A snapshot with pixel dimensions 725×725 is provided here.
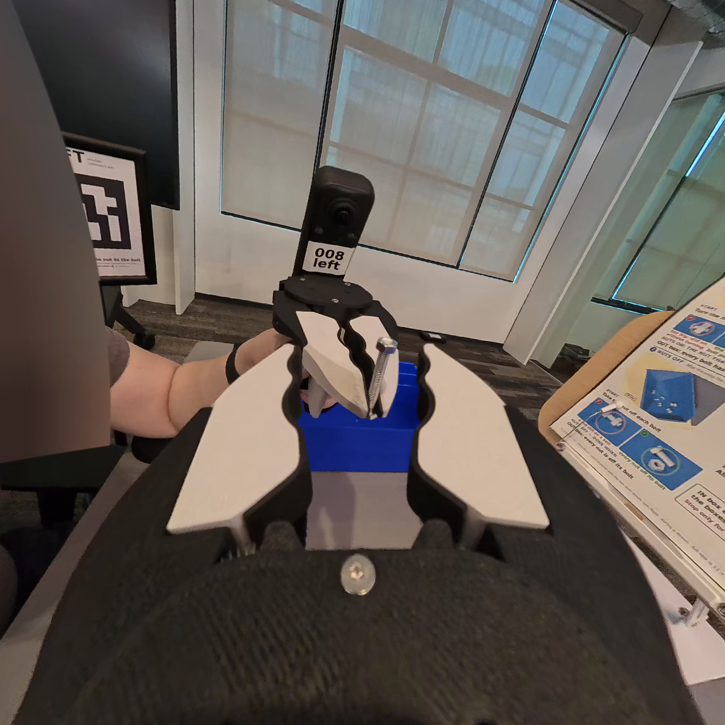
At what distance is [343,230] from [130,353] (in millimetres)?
341

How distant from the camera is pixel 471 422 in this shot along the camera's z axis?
3.39 inches

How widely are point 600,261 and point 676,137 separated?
40.23 inches

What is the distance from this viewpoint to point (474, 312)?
11.068 ft

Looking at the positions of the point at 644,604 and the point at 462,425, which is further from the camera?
the point at 462,425

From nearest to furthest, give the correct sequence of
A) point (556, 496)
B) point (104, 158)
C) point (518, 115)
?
point (556, 496), point (104, 158), point (518, 115)

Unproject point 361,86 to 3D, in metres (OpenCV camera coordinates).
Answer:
(-0.007, -2.099, 2.312)

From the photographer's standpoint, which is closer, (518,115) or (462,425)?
(462,425)

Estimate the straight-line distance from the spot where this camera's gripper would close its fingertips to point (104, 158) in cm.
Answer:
85.1

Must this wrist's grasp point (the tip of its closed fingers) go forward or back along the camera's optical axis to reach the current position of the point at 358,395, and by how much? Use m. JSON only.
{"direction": "forward", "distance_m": 0.019}

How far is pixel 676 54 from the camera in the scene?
90.30 inches

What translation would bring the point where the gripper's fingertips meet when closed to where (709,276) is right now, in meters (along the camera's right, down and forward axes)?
(4.384, -1.073, 3.694)

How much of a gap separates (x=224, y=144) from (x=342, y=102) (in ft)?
3.137

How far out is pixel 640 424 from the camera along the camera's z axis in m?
0.371

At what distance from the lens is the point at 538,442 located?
8.0 cm

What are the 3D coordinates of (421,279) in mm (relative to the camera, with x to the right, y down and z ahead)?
(598, -839, 3078)

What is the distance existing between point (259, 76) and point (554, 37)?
2319 mm

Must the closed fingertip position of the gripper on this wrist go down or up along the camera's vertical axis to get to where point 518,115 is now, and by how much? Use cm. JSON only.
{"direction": "up", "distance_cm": 210.8}

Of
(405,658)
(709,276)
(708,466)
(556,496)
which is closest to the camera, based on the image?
(405,658)

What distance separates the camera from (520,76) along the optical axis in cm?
247.5

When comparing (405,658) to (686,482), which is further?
(686,482)

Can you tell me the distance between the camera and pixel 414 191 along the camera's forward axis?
273.7cm

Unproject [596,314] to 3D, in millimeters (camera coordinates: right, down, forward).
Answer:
(2841, -584, 3688)

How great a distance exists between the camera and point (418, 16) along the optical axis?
2.183 m

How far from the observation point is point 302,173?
2505mm

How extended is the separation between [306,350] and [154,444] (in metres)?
0.364

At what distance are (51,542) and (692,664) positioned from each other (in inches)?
32.17
